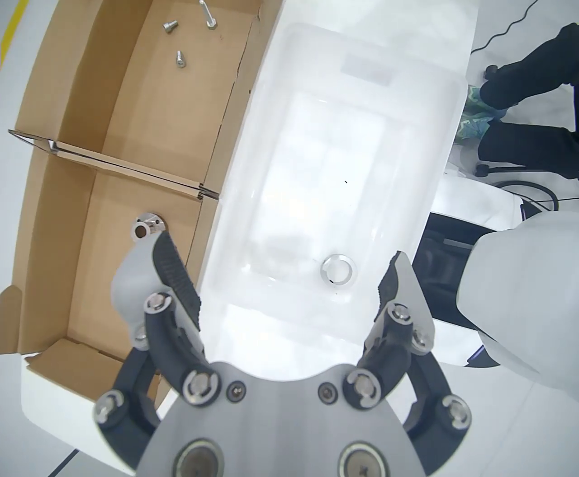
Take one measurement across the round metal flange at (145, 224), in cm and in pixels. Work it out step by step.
Physical size: about 4.4 cm
Endpoints: (131, 231), (161, 218)
Size in pixels = sqrt((161 - 131)^2 + (231 - 218)^2) = 33 px
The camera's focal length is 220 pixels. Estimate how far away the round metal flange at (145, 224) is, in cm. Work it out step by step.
Distance = focal length * physical size / size in pixels = 220 * 4.4 / 33 = 29.3 cm
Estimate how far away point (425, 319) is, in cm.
8.3
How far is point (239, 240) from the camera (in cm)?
31.9
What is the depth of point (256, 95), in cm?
30.5
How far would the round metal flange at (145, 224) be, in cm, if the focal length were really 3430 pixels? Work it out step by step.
Distance = focal length * physical size / size in pixels = 3430 * 4.4 / 33 = 457.3 cm
